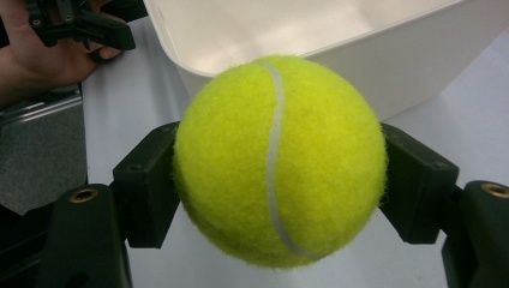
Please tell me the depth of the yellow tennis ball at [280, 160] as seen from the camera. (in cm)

6.5 cm or so.

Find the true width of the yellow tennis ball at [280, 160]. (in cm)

Looks like 6.2 cm.

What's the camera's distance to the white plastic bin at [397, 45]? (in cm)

Close to 13.8 cm.

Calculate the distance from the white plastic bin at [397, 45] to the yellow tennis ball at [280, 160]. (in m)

Roughly 0.116 m.

